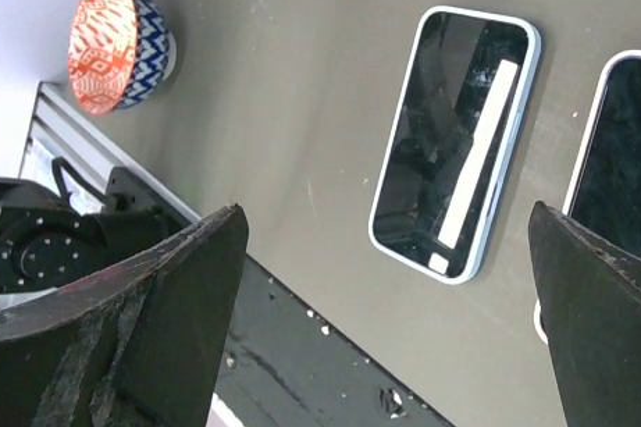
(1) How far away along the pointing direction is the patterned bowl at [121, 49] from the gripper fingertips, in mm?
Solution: approx. 271 millimetres
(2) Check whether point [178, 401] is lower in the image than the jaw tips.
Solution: yes
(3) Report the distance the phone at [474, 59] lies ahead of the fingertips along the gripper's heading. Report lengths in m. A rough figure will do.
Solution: approx. 0.15 metres
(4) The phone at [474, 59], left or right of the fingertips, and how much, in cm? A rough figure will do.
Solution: right by 4 centimetres
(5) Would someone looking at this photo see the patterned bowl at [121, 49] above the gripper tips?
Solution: yes
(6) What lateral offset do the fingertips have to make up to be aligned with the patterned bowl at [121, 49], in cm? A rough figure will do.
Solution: left by 23 centimetres
